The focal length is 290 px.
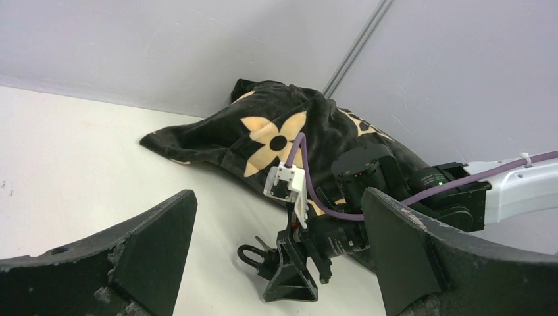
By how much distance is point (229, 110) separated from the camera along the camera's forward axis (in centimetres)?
57.7

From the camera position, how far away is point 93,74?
567 mm

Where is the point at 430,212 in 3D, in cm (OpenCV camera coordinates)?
(15.5, 5.7, 29.7)

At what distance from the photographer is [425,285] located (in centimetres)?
8.4

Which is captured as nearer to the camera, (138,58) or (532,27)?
(138,58)

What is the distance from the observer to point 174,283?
118 millimetres

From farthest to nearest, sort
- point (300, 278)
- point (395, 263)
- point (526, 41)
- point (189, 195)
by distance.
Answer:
point (526, 41) → point (300, 278) → point (189, 195) → point (395, 263)

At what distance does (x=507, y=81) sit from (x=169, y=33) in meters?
0.821

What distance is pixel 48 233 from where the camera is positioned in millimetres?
322

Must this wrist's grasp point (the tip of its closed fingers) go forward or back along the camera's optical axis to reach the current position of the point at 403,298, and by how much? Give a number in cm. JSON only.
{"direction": "back", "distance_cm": 5.1}

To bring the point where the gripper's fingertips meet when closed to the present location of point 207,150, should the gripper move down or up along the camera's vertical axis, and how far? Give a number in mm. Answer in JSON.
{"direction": "up", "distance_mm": 35}

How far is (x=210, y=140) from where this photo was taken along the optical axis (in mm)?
565

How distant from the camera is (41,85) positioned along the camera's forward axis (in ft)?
1.721

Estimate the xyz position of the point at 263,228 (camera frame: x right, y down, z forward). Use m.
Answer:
(-0.037, 0.128, 0.525)

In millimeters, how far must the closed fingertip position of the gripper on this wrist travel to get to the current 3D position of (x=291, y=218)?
214

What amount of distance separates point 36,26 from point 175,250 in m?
0.570

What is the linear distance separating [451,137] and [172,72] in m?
0.756

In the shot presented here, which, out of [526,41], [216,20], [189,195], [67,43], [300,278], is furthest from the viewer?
[526,41]

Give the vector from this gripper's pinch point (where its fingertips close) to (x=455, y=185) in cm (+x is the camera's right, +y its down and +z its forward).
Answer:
(18.8, 1.0, 15.6)

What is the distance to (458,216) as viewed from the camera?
11.46 inches

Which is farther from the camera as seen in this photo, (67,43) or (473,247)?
(67,43)

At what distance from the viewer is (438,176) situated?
1.081 feet

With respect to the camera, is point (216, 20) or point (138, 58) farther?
point (216, 20)

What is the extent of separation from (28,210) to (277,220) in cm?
37.6

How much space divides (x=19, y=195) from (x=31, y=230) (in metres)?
0.056

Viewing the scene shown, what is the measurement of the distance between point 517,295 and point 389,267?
0.199 feet

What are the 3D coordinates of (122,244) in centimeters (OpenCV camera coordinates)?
(-4.6, 2.5, 8.2)
